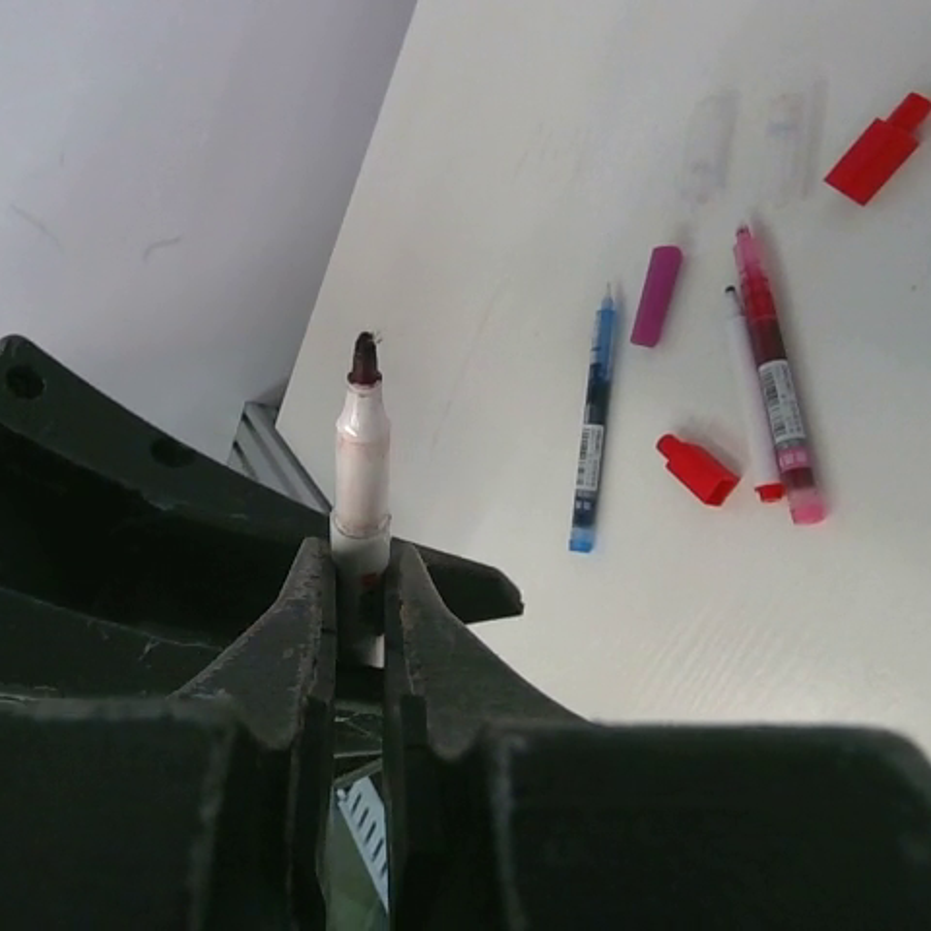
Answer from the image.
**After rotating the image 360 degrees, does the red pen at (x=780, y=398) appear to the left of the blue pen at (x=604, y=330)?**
No

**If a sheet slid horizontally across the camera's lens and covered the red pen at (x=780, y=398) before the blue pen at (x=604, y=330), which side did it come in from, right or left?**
Right

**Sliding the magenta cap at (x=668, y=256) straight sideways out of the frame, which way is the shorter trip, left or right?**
Right

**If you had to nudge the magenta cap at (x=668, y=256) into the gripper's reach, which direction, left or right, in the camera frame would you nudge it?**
Left

